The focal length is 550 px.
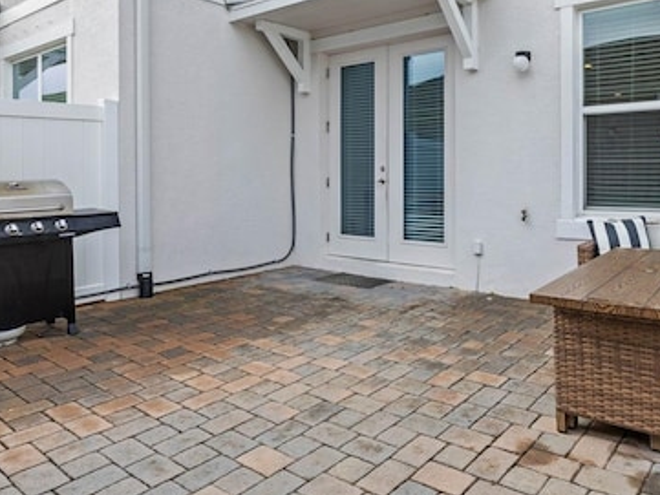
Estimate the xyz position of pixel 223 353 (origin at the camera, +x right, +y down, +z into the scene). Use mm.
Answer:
(-629, 649, 3710)

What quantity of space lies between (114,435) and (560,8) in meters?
4.20

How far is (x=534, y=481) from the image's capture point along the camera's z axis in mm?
2048

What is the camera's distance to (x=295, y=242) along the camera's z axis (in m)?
6.74

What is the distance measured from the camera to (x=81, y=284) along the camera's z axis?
202 inches

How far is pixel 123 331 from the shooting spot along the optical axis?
14.2 ft

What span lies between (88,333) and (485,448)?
10.1 ft

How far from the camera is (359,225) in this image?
6.23 metres

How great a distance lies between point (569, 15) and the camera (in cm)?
409

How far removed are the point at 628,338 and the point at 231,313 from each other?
10.6 feet

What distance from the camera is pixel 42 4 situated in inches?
244

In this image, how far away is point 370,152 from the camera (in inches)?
238

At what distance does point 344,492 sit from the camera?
2097mm

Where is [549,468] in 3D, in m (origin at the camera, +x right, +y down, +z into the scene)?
(0.86, 0.86, 2.12)

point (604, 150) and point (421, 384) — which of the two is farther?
point (604, 150)

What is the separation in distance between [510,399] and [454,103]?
3189mm

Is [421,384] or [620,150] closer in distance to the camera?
[421,384]

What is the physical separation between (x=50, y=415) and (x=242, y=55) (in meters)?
4.24

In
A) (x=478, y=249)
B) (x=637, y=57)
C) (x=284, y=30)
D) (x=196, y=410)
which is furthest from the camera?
(x=284, y=30)

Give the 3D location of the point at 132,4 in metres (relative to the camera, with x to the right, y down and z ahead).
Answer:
(-1.75, -2.22, 5.17)

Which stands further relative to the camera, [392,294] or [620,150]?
[392,294]

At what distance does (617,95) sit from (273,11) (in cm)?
342

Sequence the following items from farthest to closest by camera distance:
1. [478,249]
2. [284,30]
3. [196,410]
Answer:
[284,30] → [478,249] → [196,410]
